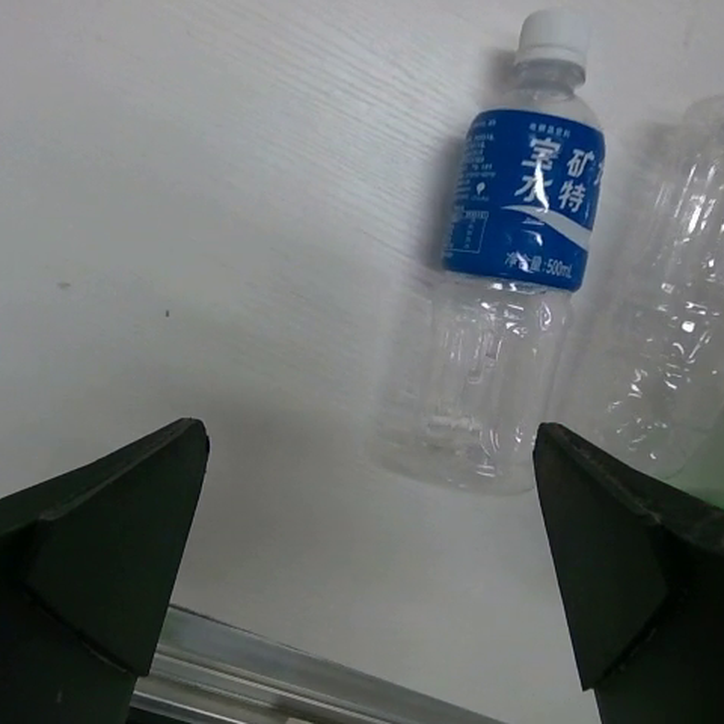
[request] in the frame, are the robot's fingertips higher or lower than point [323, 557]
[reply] Higher.
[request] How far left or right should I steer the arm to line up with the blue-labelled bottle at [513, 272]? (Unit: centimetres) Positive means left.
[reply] -5.5
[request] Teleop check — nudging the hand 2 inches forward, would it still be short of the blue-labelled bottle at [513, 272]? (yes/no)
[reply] Yes.
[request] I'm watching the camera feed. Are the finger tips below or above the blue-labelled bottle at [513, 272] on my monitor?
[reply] Below.
